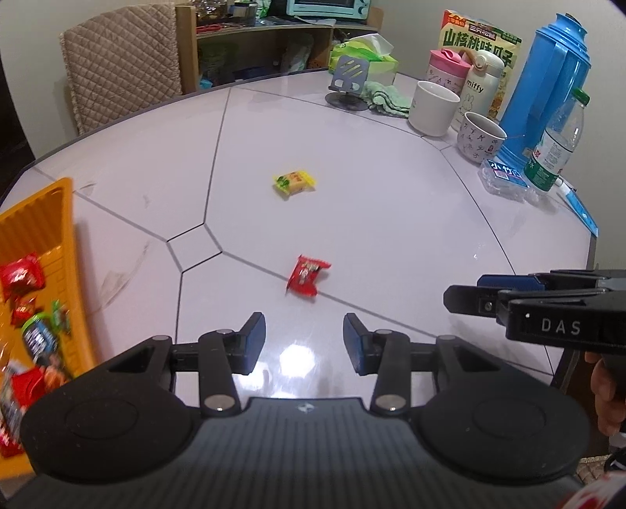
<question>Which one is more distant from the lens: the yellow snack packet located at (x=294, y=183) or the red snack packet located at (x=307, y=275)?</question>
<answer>the yellow snack packet</answer>
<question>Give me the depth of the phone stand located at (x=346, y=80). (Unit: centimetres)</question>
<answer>about 47.1 cm</answer>
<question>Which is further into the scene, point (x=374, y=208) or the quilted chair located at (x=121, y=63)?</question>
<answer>the quilted chair located at (x=121, y=63)</answer>
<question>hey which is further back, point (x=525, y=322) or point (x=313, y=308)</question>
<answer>point (x=313, y=308)</answer>
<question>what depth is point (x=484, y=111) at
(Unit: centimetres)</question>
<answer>about 45.9 cm</answer>
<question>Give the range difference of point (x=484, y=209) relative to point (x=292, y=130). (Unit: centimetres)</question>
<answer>about -6.3 cm</answer>
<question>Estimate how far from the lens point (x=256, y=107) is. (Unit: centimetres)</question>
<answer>about 47.7 cm</answer>
